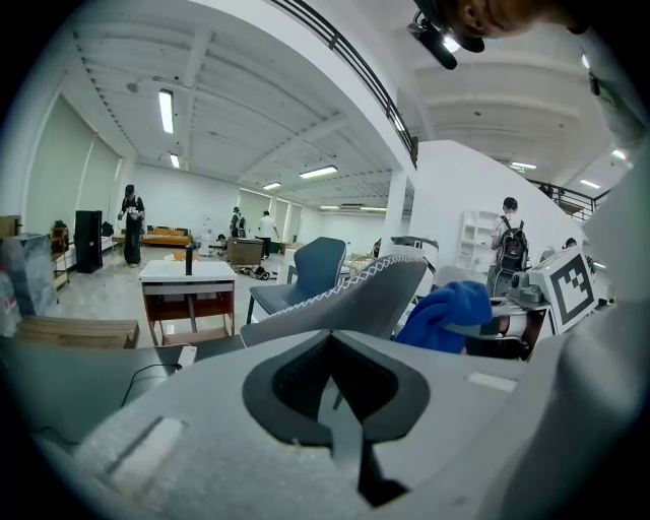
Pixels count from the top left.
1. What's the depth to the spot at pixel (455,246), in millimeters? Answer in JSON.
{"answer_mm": 2500}
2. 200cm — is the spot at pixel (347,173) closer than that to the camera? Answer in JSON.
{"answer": false}
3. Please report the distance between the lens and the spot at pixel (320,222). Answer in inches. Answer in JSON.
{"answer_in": 241.6}
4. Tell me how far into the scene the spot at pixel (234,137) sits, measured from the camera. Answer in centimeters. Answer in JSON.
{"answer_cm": 235.1}
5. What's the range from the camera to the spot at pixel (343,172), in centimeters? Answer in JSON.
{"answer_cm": 358.3}
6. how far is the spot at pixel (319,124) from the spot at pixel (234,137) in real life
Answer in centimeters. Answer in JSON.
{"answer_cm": 185.4}
